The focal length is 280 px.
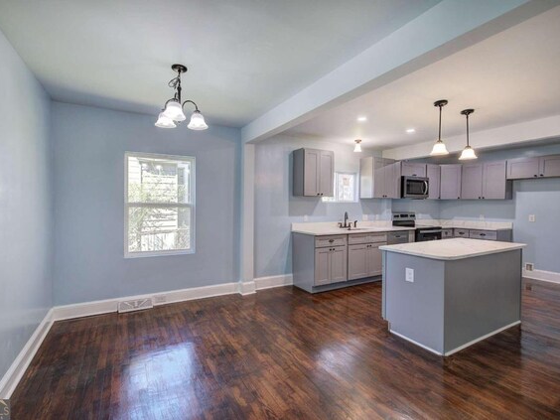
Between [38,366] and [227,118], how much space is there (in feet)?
10.8

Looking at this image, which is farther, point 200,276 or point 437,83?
point 200,276

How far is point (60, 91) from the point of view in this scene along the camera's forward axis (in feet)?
9.29

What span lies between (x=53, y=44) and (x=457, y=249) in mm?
3970

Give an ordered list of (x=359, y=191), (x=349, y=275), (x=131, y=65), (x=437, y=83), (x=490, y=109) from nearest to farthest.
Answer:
(x=131, y=65) → (x=437, y=83) → (x=490, y=109) → (x=349, y=275) → (x=359, y=191)

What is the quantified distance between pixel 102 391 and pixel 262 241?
287 centimetres

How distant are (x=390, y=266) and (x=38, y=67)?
3.91 metres

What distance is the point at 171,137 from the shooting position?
12.3ft

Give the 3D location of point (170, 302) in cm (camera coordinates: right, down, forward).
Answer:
(-153, 128, 374)

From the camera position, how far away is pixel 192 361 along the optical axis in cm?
237

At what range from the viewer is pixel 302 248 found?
4529 mm

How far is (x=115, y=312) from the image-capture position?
3.38m

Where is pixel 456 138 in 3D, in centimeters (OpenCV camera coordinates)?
(306, -125, 498)

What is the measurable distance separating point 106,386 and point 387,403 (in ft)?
6.70

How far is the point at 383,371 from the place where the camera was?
2.31 m

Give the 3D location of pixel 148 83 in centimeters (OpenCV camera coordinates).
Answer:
(-133, -127, 270)

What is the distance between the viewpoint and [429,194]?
6.09m

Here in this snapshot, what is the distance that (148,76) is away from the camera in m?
2.56

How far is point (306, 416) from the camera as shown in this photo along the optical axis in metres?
1.78

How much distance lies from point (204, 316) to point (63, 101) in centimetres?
304

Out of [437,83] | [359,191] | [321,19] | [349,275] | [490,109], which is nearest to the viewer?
[321,19]

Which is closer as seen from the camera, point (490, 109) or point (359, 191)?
point (490, 109)
